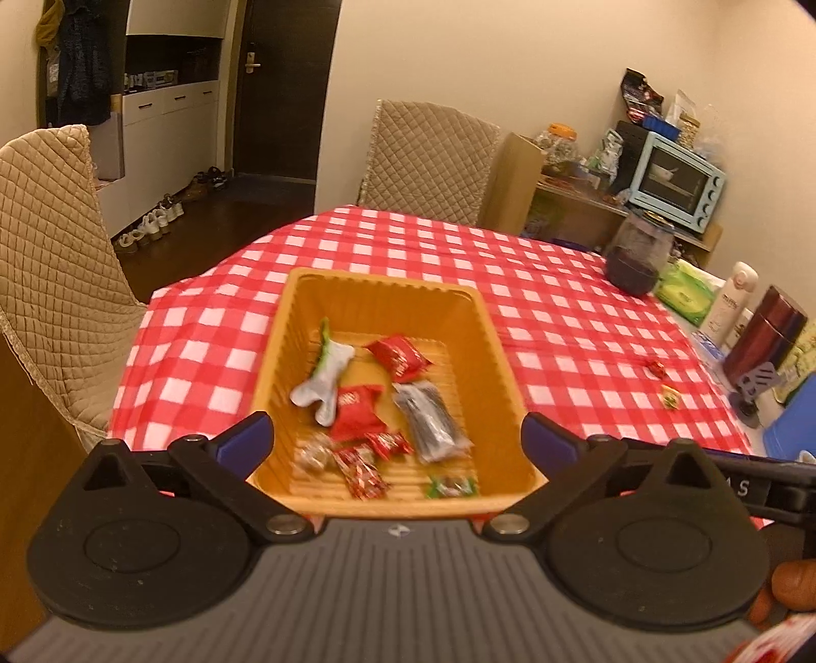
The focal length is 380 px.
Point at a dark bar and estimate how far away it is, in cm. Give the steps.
Pixel: (429, 424)
Edges: (409, 427), (447, 410)
Size in the image = √((447 - 409)² + (427 - 410)²) = 42 px
Physical size ≈ 3.8 cm
Depth = focal length · physical size / size in the image = 380 · 3.8 / 42 = 34.4 cm
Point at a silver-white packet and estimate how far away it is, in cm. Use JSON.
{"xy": [327, 385], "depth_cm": 33.8}
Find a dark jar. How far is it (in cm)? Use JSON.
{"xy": [637, 255], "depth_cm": 63.4}
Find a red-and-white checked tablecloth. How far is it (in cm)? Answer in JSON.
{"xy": [561, 327], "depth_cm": 52.7}
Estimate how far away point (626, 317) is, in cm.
59.2
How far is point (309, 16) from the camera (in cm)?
218.8
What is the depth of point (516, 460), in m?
0.270
